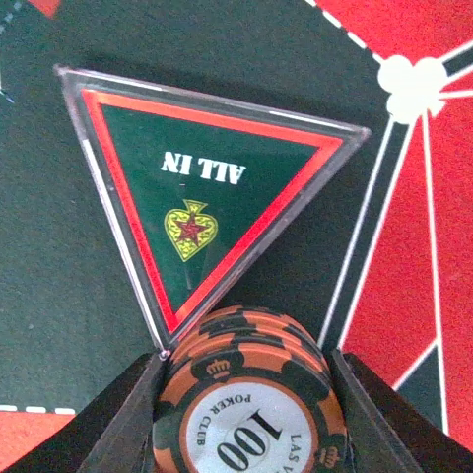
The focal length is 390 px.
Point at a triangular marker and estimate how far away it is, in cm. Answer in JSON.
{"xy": [201, 176], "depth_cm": 8.9}
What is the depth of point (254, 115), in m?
0.09
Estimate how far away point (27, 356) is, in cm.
9.8
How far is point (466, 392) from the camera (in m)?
0.10
